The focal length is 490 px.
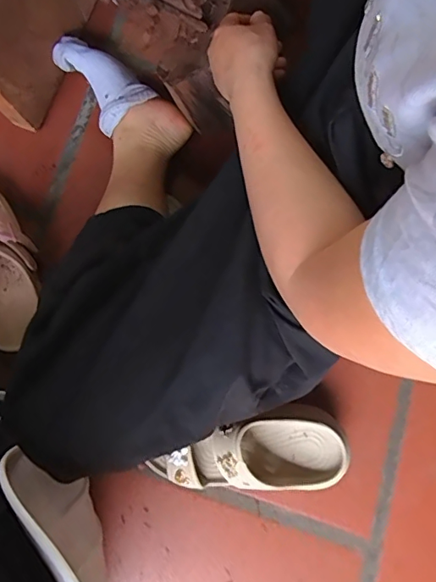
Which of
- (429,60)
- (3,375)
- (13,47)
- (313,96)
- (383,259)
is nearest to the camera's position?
(429,60)

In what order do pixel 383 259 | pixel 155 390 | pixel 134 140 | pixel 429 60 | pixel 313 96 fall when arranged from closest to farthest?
pixel 429 60 < pixel 383 259 < pixel 155 390 < pixel 313 96 < pixel 134 140

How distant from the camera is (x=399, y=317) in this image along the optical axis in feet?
0.73

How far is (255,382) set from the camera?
436mm

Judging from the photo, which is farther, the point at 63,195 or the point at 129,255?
the point at 63,195

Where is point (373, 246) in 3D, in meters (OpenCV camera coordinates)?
(0.071, -0.023, 0.234)

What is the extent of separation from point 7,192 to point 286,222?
43.9cm

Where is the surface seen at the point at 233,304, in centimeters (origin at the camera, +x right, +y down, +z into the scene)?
(1.1, 0.7, 40.7)

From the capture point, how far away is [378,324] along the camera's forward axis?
0.802 ft

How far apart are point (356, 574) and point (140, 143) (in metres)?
0.58

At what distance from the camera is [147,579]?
2.158ft

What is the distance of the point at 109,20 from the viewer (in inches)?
26.26

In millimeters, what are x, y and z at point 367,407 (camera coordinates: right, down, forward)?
(185, 137, 682)

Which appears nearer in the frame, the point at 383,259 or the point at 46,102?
the point at 383,259

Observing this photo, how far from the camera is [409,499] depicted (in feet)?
2.26

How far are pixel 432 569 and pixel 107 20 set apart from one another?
843 mm

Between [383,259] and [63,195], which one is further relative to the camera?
[63,195]

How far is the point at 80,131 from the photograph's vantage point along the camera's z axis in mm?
654

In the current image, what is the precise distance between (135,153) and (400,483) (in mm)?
530

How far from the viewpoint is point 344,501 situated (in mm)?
680

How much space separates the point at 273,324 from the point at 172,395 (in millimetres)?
100

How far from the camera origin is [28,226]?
0.64m

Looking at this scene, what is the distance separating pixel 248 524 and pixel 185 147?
18.84 inches
